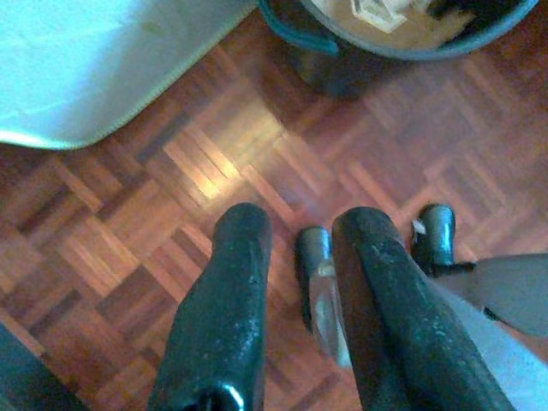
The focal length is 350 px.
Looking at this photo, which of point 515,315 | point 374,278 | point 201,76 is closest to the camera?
point 374,278

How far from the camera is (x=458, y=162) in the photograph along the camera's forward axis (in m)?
0.612

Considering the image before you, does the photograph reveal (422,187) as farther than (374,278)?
Yes

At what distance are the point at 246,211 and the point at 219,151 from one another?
0.539m

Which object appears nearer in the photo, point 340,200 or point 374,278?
point 374,278

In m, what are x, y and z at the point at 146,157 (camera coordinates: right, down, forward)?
(-0.235, -0.091, 0.616)

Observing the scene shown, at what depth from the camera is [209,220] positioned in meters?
0.627

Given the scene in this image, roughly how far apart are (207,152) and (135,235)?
203mm

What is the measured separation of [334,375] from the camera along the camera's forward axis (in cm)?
64.6

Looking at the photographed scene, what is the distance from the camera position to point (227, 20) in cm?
56.1

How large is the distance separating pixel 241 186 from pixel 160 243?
0.183m

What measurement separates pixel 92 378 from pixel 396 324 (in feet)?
2.543

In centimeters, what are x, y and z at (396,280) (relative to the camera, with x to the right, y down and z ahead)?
(2.3, 1.4, 6.7)

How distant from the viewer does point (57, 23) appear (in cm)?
34.1

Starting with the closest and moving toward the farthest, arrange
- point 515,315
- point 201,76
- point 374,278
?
point 374,278 → point 515,315 → point 201,76

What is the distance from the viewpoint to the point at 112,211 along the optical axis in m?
0.625

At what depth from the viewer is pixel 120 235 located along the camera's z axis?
630 mm

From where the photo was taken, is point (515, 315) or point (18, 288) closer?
point (515, 315)

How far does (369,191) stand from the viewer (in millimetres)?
620

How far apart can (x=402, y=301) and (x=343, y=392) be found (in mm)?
687

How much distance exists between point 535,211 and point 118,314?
2.609 ft

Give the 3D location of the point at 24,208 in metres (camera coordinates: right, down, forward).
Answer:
(-0.466, 0.000, 0.625)

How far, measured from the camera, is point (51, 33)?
345 millimetres
